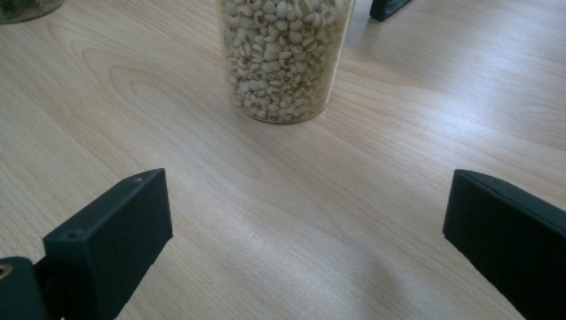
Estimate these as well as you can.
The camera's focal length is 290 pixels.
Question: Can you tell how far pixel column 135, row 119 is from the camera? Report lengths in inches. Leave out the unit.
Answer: 6.7

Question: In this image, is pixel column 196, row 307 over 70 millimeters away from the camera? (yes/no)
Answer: Yes.

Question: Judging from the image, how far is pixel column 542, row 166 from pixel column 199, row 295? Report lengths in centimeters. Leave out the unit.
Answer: 19.7

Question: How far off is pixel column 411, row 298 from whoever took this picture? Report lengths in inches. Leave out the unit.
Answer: 4.6

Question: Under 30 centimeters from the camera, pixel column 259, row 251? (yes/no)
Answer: Yes.

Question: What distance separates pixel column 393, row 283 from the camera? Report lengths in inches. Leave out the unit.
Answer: 4.8

